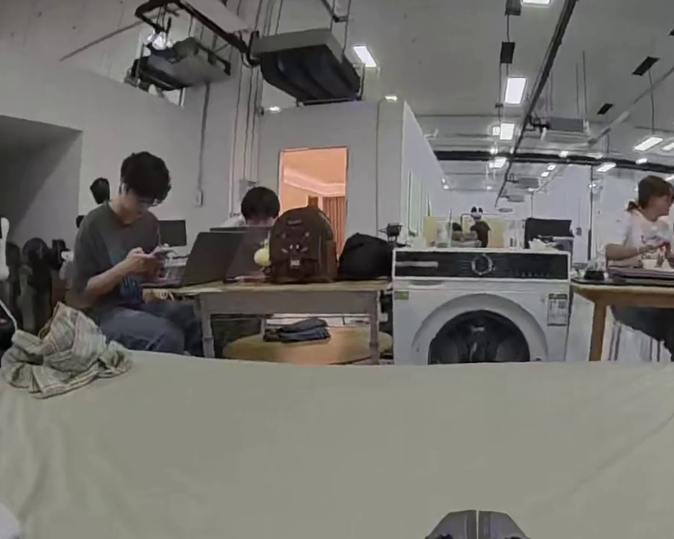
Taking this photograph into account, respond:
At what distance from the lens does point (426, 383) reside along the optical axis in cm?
84.8

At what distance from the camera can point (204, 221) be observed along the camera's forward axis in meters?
6.362

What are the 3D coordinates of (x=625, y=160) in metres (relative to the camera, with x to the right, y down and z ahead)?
(5.051, -2.192, 6.469)

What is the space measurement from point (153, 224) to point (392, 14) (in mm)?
5948

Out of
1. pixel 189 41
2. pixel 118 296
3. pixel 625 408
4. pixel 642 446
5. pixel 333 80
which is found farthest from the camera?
pixel 333 80

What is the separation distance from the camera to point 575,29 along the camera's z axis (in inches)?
232.04

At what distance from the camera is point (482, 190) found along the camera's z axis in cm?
741.6

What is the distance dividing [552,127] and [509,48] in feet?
5.677

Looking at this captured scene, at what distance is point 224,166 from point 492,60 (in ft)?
15.533

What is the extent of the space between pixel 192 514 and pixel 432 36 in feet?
25.090

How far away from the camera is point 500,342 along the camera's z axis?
1342 millimetres

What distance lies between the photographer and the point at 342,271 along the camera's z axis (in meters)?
1.546

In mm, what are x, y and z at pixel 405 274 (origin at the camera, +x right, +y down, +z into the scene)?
(222, 16, 1392)

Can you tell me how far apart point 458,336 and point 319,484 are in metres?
1.001

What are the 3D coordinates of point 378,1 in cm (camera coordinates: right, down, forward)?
(34.9, -420.4, 604.0)

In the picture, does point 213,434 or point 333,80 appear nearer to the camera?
point 213,434

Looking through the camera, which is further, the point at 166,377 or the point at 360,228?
the point at 360,228

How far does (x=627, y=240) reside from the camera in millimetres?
1935

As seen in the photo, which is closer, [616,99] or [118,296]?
[118,296]

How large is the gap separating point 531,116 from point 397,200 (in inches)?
133.06

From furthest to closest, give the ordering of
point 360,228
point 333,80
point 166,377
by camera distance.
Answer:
point 360,228
point 333,80
point 166,377

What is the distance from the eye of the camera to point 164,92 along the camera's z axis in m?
6.228

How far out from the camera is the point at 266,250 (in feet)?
4.953
